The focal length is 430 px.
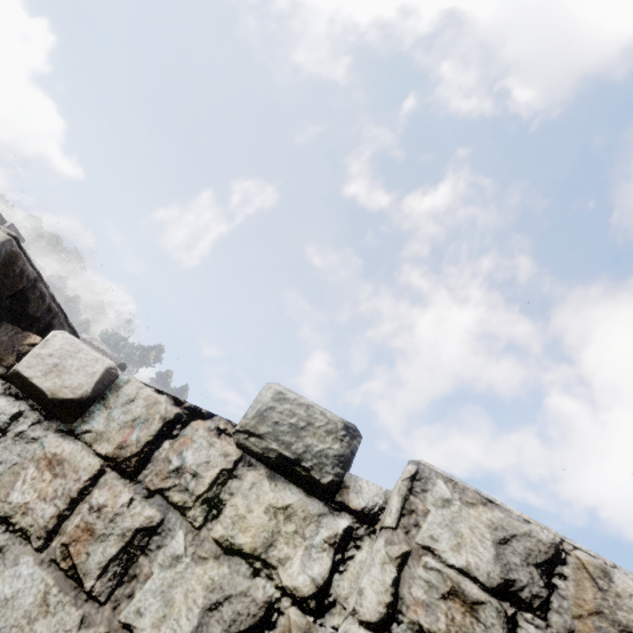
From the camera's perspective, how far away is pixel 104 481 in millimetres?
2261

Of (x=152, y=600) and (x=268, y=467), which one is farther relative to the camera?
(x=268, y=467)

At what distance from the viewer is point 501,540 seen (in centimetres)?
182

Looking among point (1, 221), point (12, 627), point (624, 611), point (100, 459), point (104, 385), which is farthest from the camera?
point (1, 221)

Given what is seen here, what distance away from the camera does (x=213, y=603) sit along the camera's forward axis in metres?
1.96

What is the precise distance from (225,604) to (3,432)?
1.59 m

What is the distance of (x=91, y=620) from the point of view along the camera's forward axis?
1.90 metres

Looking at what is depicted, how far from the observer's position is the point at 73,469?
7.52 ft

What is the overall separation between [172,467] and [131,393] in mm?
561

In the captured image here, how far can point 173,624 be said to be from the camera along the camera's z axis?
1905 millimetres

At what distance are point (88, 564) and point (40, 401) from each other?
0.99 meters

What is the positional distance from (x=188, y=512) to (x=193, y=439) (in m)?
0.39

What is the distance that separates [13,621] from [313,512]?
1406 mm

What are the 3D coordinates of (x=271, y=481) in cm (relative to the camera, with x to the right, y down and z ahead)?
(-25, 88, 231)

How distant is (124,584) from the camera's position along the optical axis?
1.98 metres

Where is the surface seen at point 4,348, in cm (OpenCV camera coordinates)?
(-208, 21, 276)

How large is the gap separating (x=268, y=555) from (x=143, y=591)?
59cm

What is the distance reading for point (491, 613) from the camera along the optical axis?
5.46ft

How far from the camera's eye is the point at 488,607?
1.68 m

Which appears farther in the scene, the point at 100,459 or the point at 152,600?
the point at 100,459

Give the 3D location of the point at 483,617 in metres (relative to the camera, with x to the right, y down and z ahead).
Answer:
(0.61, 1.12, 1.65)

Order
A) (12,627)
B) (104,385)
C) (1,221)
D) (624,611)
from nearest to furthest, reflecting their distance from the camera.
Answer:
(624,611), (12,627), (104,385), (1,221)

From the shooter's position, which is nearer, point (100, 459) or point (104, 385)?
point (100, 459)
